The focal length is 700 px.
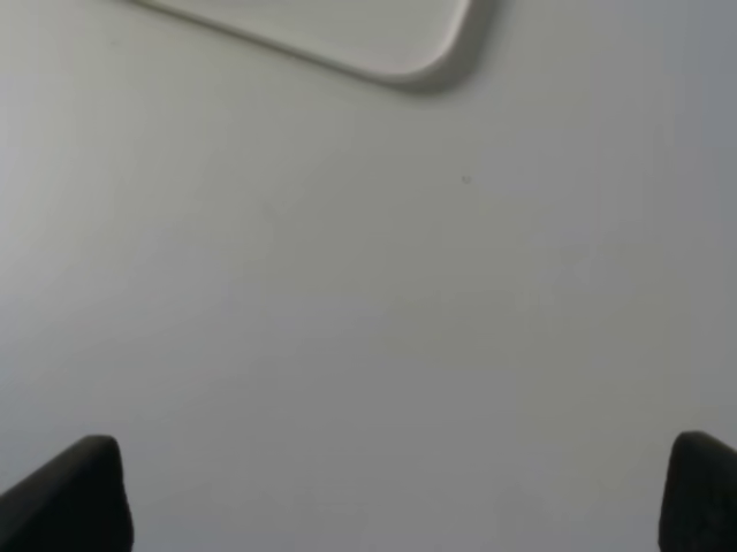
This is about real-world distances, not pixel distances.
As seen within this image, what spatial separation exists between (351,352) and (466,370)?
5.9cm

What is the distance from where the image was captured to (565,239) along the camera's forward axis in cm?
36.8

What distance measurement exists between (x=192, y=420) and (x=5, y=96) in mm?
199

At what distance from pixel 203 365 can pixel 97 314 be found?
0.060 meters

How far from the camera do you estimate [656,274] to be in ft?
1.196

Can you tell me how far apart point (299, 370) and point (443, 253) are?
96 millimetres

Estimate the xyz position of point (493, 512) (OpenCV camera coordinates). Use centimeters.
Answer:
(5.8, 11.2, 33.7)

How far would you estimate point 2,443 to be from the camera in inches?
13.53

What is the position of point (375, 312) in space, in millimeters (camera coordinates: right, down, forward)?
(2, 17, 358)

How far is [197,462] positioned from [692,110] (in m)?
0.316

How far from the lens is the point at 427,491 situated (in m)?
0.338

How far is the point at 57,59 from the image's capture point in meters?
0.382

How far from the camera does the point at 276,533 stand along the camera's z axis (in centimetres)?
32.8

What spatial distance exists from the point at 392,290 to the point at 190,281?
0.339ft

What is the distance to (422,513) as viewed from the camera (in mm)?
335

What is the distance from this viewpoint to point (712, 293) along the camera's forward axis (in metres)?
0.363

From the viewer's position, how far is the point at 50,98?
378 mm

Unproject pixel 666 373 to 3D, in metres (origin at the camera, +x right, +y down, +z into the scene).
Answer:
(0.147, 0.047, 0.354)
